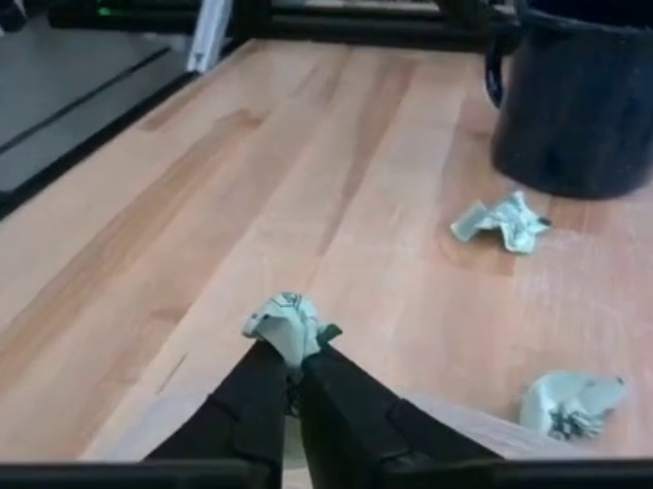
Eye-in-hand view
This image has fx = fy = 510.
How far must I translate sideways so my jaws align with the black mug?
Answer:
right: 0.156m
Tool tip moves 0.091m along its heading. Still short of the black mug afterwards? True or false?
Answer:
true
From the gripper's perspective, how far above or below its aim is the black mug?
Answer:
up: 0.067m
